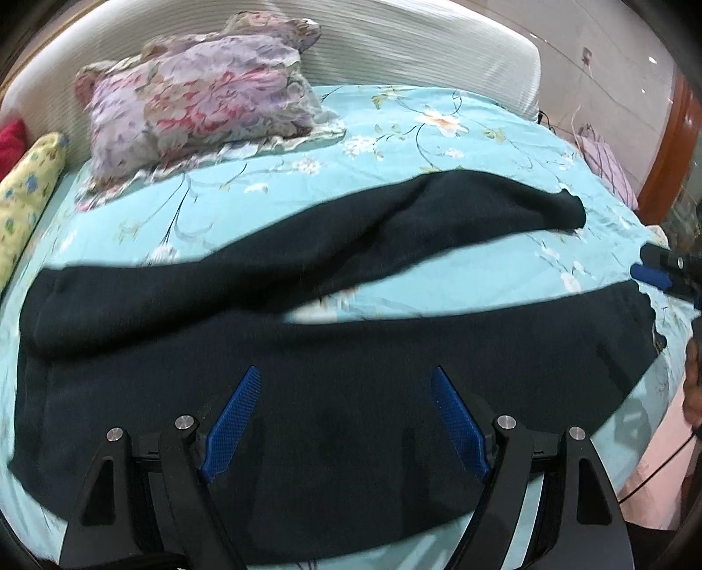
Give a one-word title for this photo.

Bedroom

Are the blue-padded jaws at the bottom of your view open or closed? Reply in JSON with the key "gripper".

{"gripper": "open"}

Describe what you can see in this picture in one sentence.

A dark garment is spread out on a bed with a light blue floral sheet, with patterned pillows near a pale headboard and blue-padded gripper jaws in the foreground.

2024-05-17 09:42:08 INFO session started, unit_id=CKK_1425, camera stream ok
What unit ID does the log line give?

CKK_1425

For this image, determine the depth of the bedsheet located at <439, 127>. (in centimetres)

Estimated at 39.2 cm.

